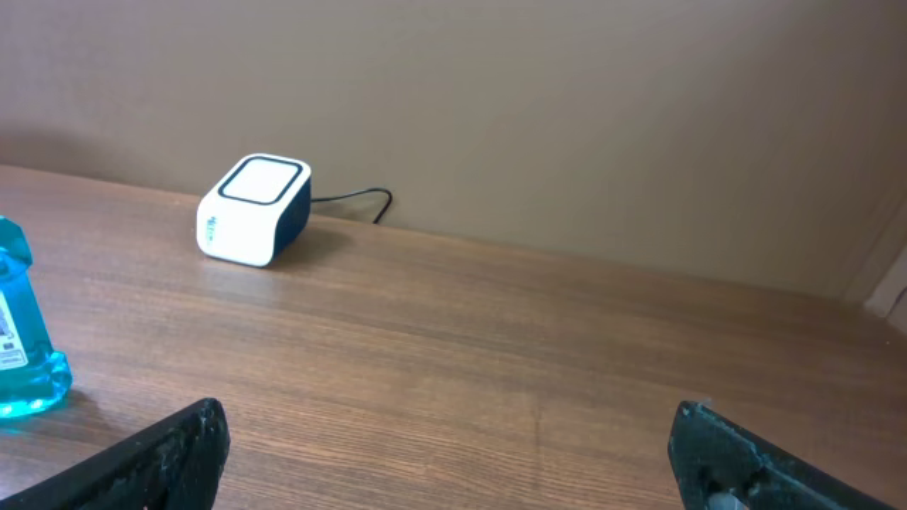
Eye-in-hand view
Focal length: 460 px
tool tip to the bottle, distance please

12.8in

